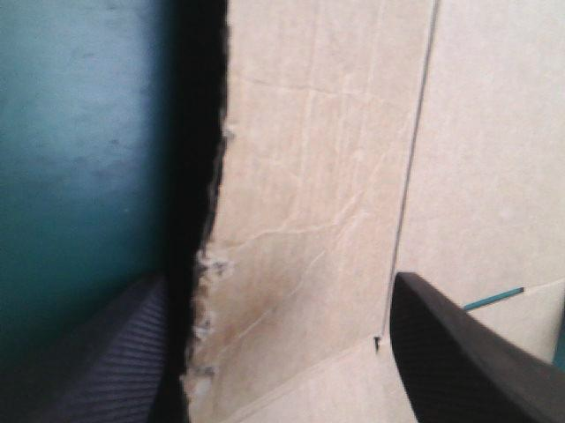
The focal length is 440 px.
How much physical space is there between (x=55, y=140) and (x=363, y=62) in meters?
0.091

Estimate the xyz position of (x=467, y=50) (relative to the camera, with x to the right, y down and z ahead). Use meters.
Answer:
(0.073, -0.054, 0.170)

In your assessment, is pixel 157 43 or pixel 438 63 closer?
pixel 157 43

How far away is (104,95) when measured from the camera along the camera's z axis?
10.4 centimetres

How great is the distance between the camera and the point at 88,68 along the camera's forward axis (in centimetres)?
10.1

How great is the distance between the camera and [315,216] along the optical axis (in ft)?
0.456

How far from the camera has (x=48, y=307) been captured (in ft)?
0.352

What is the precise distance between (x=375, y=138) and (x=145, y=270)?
8.8 cm

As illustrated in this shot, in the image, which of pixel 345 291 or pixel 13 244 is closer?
pixel 13 244

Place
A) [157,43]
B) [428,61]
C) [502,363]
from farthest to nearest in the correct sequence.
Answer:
1. [428,61]
2. [157,43]
3. [502,363]

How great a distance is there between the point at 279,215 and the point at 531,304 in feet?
0.657

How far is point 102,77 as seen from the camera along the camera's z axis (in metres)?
0.103

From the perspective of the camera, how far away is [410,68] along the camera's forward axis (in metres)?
0.155

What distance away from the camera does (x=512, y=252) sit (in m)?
0.226

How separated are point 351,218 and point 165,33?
8.6 centimetres

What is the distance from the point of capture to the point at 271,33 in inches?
4.44

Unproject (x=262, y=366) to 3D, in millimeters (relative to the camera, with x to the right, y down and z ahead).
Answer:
(-5, 57, 141)
